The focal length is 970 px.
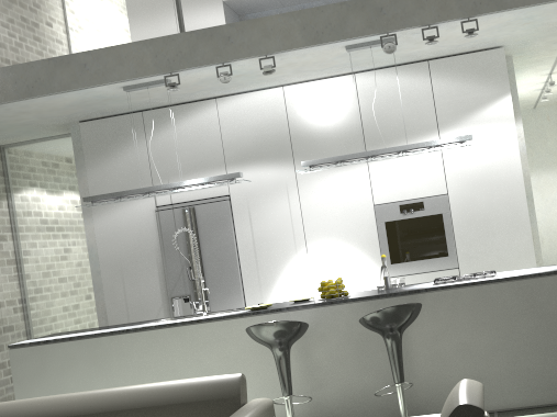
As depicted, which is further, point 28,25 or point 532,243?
point 28,25

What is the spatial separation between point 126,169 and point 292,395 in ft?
11.8

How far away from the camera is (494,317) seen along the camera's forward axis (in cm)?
710

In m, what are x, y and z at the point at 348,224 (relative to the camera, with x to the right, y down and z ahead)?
(0.67, 0.15, 9.25)

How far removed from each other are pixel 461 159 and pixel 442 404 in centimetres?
272

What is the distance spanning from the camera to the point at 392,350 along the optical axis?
6.74 m

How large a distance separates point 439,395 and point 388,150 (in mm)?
2032

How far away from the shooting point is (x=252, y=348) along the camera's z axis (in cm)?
747

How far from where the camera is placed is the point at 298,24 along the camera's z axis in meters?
7.85

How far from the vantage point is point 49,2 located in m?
12.7

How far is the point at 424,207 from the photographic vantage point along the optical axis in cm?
910

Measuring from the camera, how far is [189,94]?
364 inches

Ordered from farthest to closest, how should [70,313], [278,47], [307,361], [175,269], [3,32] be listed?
[3,32]
[70,313]
[175,269]
[278,47]
[307,361]

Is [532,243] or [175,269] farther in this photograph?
[175,269]

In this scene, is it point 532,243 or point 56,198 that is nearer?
point 532,243

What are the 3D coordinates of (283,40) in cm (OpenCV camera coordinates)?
(5, -135, 787)

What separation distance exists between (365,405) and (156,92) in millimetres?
3479

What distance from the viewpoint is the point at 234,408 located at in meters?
5.72

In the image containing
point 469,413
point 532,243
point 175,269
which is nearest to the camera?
point 469,413

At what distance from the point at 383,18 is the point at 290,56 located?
88 cm

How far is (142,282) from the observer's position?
9.65 meters

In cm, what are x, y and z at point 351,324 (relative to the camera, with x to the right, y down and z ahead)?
(55, 88, 731)

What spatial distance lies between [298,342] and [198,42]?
8.49 feet
